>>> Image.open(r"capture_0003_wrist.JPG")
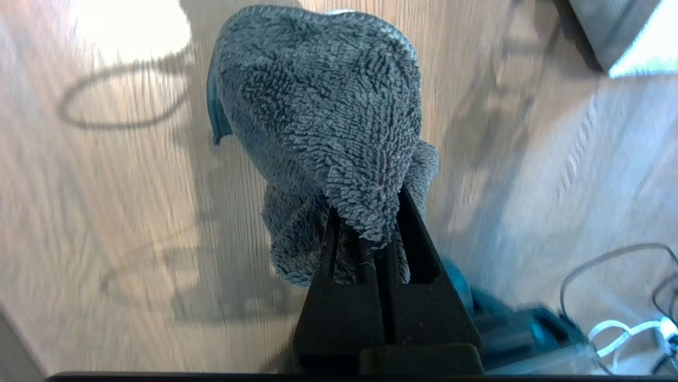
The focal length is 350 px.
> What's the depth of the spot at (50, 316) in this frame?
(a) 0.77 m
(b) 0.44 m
(b) 0.44 m
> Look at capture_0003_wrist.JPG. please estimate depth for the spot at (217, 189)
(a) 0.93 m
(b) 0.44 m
(b) 0.44 m
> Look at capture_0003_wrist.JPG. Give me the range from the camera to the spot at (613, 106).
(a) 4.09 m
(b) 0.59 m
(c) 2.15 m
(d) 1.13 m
(b) 0.59 m
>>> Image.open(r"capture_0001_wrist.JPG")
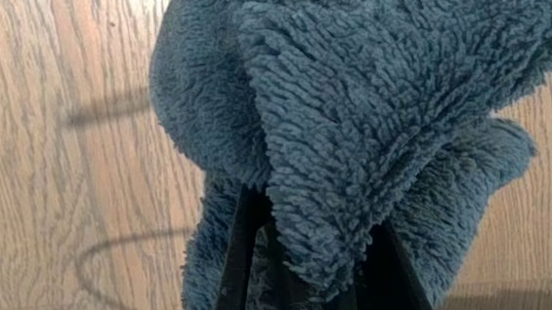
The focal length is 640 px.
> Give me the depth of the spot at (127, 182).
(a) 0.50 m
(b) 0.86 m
(a) 0.50 m
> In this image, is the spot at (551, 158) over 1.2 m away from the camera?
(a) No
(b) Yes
(a) No
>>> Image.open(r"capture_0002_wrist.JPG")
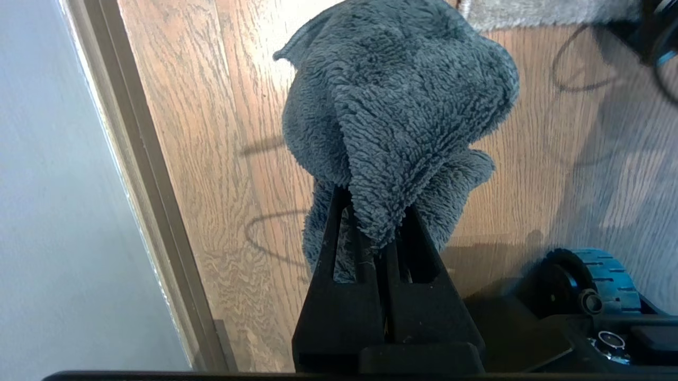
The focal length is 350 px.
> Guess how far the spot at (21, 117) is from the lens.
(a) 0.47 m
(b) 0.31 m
(b) 0.31 m
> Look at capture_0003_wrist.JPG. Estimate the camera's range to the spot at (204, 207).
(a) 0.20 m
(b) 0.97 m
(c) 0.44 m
(c) 0.44 m
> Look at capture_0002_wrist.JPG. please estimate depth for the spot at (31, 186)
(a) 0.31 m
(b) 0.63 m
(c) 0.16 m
(a) 0.31 m
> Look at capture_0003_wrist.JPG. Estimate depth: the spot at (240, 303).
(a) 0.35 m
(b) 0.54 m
(b) 0.54 m
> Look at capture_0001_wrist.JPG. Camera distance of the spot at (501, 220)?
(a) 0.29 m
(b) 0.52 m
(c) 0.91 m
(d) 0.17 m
(b) 0.52 m
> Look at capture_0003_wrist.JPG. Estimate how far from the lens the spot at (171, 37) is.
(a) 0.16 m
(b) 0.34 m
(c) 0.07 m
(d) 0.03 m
(b) 0.34 m
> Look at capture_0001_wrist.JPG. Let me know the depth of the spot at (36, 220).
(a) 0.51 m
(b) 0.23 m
(a) 0.51 m
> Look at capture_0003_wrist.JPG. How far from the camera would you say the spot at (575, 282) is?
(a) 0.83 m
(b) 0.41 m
(a) 0.83 m
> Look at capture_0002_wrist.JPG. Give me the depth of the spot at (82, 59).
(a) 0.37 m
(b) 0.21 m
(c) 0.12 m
(a) 0.37 m
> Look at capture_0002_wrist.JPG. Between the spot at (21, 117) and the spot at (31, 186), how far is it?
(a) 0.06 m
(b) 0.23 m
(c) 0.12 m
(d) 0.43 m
(a) 0.06 m
